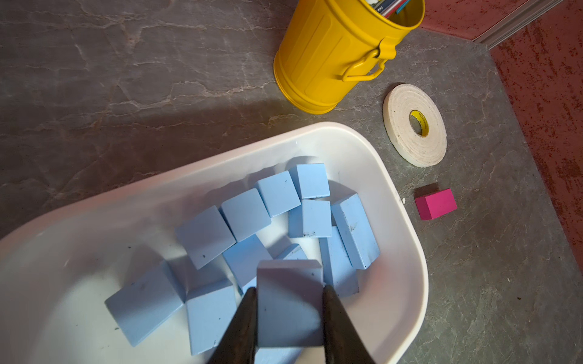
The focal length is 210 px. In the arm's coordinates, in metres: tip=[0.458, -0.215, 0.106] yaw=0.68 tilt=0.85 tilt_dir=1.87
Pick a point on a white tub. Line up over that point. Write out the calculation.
White tub: pixel (82, 251)
Spot straight below the gripper: (289, 295)
Offset right in the picture ≈ -0.104 m
Offset up in the picture ≈ 0.018 m
Picture right, in the arm's axes = (cos(yaw), sin(yaw)) = (cos(0.68), sin(0.68)) = (0.778, 0.629)
Picture up, in the arm's axes = (-sin(yaw), cos(yaw)) = (-0.629, 0.778)
Move = offset right * picture right + offset up * picture up = -0.104 * (0.778, 0.629) + 0.018 * (-0.629, 0.778) = (-0.092, -0.051) m
Goal = tip + move = (0.458, -0.215) + (-0.092, -0.051) = (0.366, -0.266) m
Length of the move = sqrt((-0.092)^2 + (-0.051)^2) = 0.105 m
Lined up to begin with (within 0.02 m)? 0.105 >= 0.02, so no
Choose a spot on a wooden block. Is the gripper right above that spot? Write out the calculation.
Wooden block: pixel (290, 284)
Spot straight below the gripper: (289, 295)
Offset right in the picture ≈ -0.005 m
Offset up in the picture ≈ 0.007 m
Picture right, in the arm's axes = (cos(yaw), sin(yaw)) = (cos(0.68), sin(0.68)) = (0.778, 0.629)
Picture up, in the arm's axes = (-sin(yaw), cos(yaw)) = (-0.629, 0.778)
Move = offset right * picture right + offset up * picture up = -0.005 * (0.778, 0.629) + 0.007 * (-0.629, 0.778) = (-0.008, 0.002) m
Goal = tip + move = (0.458, -0.215) + (-0.008, 0.002) = (0.450, -0.213) m
Length of the move = sqrt((-0.008)^2 + 0.002^2) = 0.008 m
Lined up (within 0.02 m)? 0.008 < 0.02, so yes
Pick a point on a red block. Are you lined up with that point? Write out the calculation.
Red block: pixel (436, 203)
Spot straight below the gripper: (289, 295)
Offset right in the picture ≈ 0.242 m
Offset up in the picture ≈ 0.072 m
Picture right, in the arm's axes = (cos(yaw), sin(yaw)) = (cos(0.68), sin(0.68)) = (0.778, 0.629)
Picture up, in the arm's axes = (-sin(yaw), cos(yaw)) = (-0.629, 0.778)
Move = offset right * picture right + offset up * picture up = 0.242 * (0.778, 0.629) + 0.072 * (-0.629, 0.778) = (0.143, 0.208) m
Goal = tip + move = (0.458, -0.215) + (0.143, 0.208) = (0.601, -0.007) m
Length of the move = sqrt(0.143^2 + 0.208^2) = 0.252 m
Lined up (within 0.02 m)? 0.252 >= 0.02, so no
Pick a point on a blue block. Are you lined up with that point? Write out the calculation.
Blue block: pixel (355, 229)
Spot straight below the gripper: (289, 295)
Offset right in the picture ≈ 0.088 m
Offset up in the picture ≈ 0.034 m
Picture right, in the arm's axes = (cos(yaw), sin(yaw)) = (cos(0.68), sin(0.68)) = (0.778, 0.629)
Picture up, in the arm's axes = (-sin(yaw), cos(yaw)) = (-0.629, 0.778)
Move = offset right * picture right + offset up * picture up = 0.088 * (0.778, 0.629) + 0.034 * (-0.629, 0.778) = (0.047, 0.082) m
Goal = tip + move = (0.458, -0.215) + (0.047, 0.082) = (0.505, -0.133) m
Length of the move = sqrt(0.047^2 + 0.082^2) = 0.095 m
Lined up (within 0.02 m)? 0.095 >= 0.02, so no
